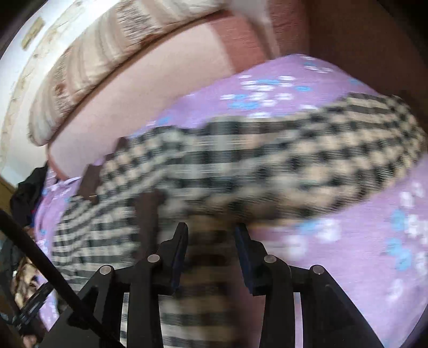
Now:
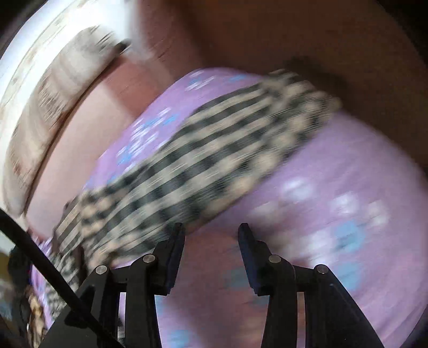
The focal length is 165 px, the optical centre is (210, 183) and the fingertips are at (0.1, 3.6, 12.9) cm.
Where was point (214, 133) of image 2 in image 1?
[371, 123]
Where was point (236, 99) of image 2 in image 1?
[376, 103]
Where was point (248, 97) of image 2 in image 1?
[383, 106]
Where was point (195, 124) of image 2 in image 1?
[358, 107]
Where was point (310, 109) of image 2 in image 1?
[419, 138]
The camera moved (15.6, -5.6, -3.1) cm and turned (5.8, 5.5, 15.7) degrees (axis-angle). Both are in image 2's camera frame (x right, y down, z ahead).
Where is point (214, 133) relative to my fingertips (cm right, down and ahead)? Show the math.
Same point in image 1: (371, 123)
Lens distortion: too large to triangulate
Estimated depth ≈ 16.6 cm
Right of the camera ≈ 0.4 cm
Down from the camera ≈ -5.2 cm
From the fingertips = (right, down, depth) - fingertips = (0.4, -5.2, 16.6) - (0.1, 3.6, 12.9) = (0.3, -8.8, 3.7) cm
If I closed now, would that point be between the fingertips? no
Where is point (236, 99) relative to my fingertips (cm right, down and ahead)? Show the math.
Same point in image 1: (376, 103)
Lens distortion: too large to triangulate
Estimated depth ≈ 18.8 cm
Right of the camera ≈ 3.2 cm
Down from the camera ≈ -10.6 cm
From the fingertips = (right, down, depth) - fingertips = (3.2, -10.6, 18.8) - (0.1, 3.6, 12.9) = (3.1, -14.2, 5.9) cm
If I closed now, would that point be between the fingertips? no
